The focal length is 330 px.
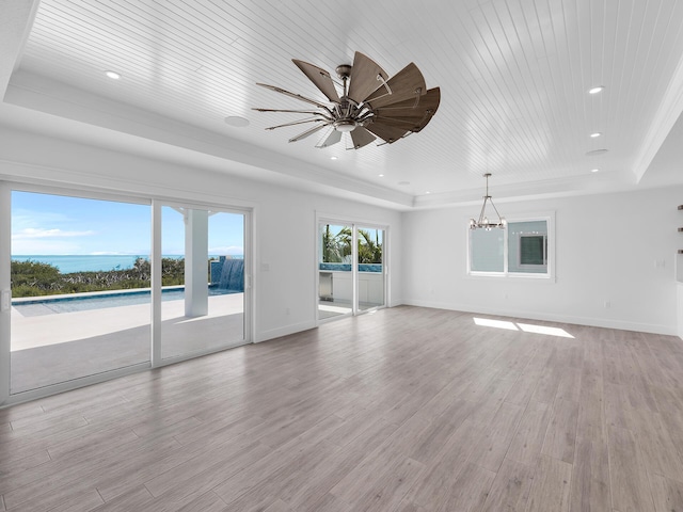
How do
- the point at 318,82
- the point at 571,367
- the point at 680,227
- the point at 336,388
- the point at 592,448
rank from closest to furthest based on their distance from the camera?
the point at 318,82 < the point at 592,448 < the point at 336,388 < the point at 571,367 < the point at 680,227

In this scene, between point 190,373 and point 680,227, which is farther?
point 680,227

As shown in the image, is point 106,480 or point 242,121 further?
point 242,121

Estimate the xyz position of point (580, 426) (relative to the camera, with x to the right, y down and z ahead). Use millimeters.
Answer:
(1939, 1384, 2682)

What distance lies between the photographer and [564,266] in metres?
6.59

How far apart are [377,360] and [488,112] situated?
316cm

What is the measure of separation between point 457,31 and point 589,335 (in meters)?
5.65

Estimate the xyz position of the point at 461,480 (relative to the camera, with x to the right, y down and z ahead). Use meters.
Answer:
(0.75, 1.40, 2.05)

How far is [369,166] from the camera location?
5258 mm

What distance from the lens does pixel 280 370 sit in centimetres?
394

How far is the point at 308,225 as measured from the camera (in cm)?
609

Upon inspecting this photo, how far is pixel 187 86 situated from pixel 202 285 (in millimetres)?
2626

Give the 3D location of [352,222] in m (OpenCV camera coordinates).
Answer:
(0.24, -0.72, 7.08)

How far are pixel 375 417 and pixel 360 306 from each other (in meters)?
4.91

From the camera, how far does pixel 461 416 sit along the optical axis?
2.84m

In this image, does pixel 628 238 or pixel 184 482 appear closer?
pixel 184 482

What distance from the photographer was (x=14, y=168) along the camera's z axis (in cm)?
304

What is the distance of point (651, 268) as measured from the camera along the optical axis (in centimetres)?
577

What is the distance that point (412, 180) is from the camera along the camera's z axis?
247 inches

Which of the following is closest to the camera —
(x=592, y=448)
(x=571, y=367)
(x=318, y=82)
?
(x=318, y=82)

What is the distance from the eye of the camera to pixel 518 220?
716 cm

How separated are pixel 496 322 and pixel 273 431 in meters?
5.37

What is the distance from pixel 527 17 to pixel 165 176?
393 cm
